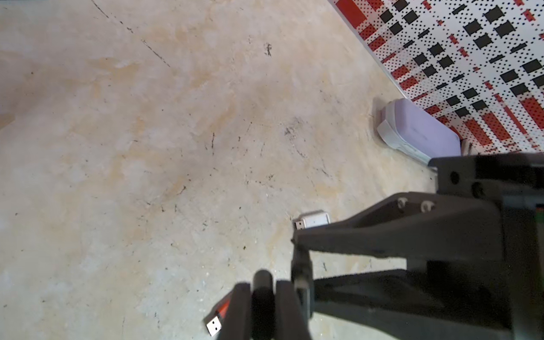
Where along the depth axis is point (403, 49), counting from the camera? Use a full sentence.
The distance from the camera to point (403, 49) is 59.1 cm.

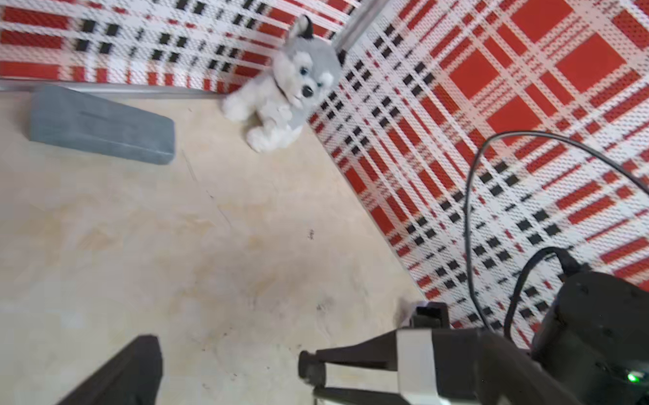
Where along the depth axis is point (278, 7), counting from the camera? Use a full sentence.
The distance from the camera to point (278, 7) is 58.1 cm.

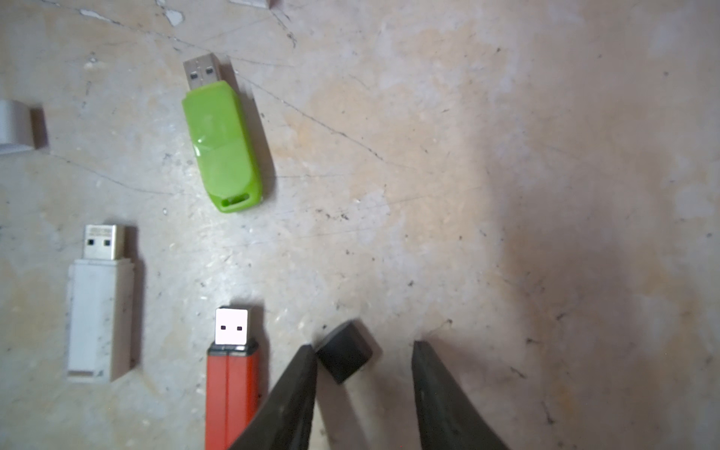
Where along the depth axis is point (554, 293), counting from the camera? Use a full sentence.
The distance from the camera to point (554, 293) is 10.2 cm.

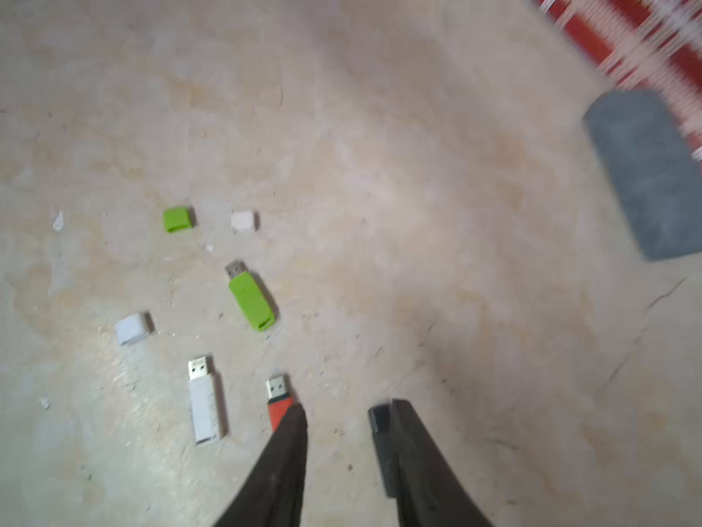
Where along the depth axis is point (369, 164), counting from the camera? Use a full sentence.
The distance from the camera to point (369, 164) is 28.0 cm.

